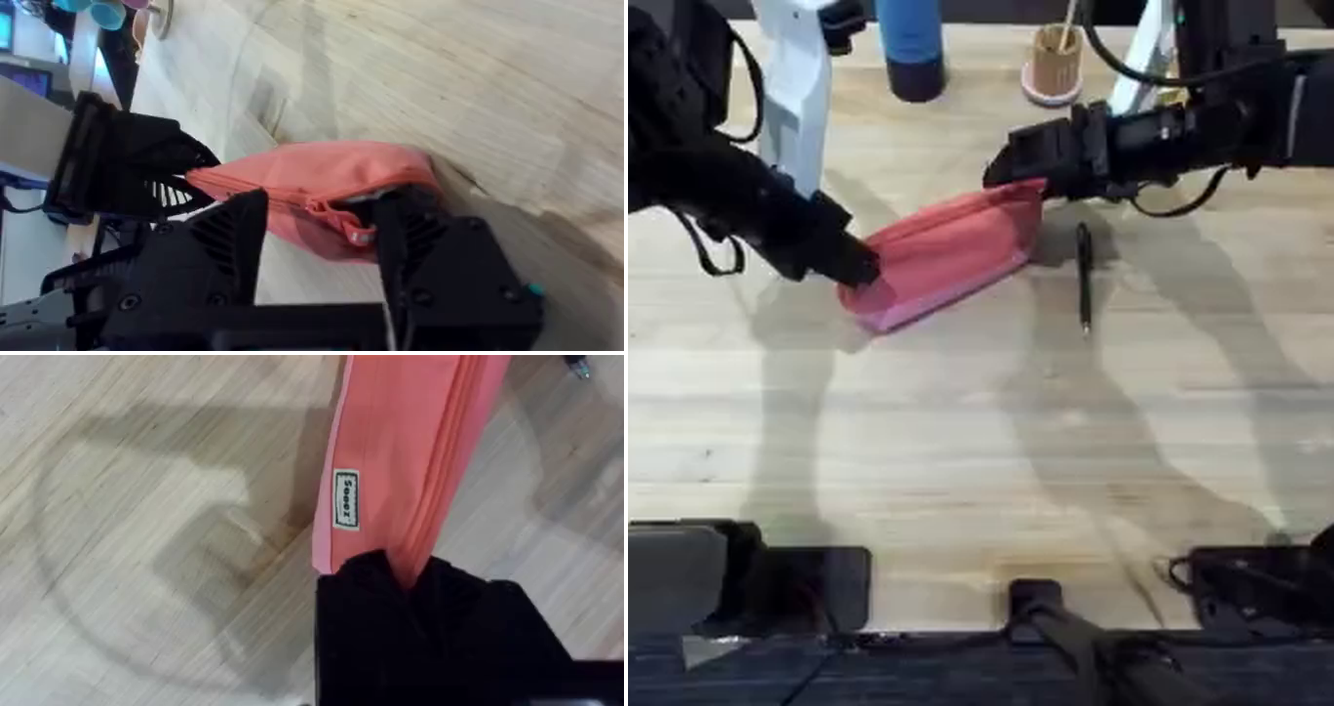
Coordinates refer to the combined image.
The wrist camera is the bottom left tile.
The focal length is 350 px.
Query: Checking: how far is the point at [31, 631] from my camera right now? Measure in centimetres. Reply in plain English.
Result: Around 22.7 centimeters.
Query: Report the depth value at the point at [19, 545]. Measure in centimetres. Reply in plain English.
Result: 21.8 centimeters or so.
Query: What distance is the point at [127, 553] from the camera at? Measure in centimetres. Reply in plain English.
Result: Estimated at 23.3 centimeters.
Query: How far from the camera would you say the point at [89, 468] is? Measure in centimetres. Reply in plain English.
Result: Its depth is about 22.0 centimeters.
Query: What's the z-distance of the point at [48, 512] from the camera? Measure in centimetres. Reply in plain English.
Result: I'd say 21.9 centimeters.
